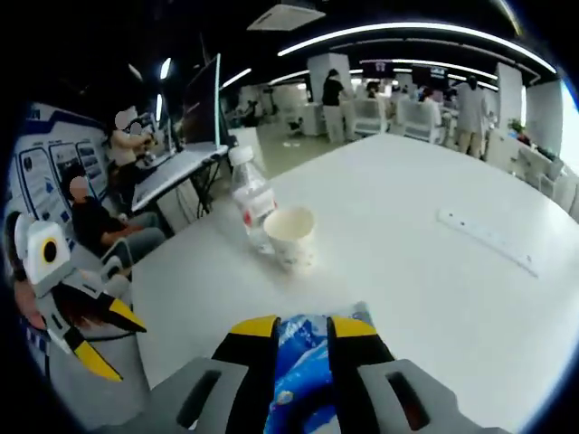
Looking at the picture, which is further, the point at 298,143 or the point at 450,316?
the point at 298,143

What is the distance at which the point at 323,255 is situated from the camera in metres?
0.298

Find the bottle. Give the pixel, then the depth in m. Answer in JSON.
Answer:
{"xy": [251, 201], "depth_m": 0.253}

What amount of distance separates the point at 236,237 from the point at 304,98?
446.9 centimetres

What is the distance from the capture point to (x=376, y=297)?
223 mm

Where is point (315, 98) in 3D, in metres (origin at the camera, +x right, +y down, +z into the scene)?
(0.378, -2.863, 3.611)

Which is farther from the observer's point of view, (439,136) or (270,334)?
(439,136)

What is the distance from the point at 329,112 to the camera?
114.19 inches

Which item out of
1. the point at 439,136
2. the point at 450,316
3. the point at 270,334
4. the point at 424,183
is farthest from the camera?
the point at 439,136

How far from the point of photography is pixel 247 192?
0.808 ft

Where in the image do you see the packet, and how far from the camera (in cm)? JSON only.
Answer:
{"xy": [303, 362], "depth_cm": 14.5}

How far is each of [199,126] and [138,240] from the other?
0.979 meters

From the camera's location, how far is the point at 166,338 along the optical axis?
0.672 feet

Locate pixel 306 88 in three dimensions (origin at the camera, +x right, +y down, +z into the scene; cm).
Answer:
(17.9, -316.8, 359.4)

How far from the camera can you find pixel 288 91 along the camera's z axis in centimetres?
365.6

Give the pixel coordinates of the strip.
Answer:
(488, 240)

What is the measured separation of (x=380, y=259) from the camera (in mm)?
271

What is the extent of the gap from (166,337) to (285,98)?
475.1cm

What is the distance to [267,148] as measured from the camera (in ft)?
11.806

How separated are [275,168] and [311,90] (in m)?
2.591
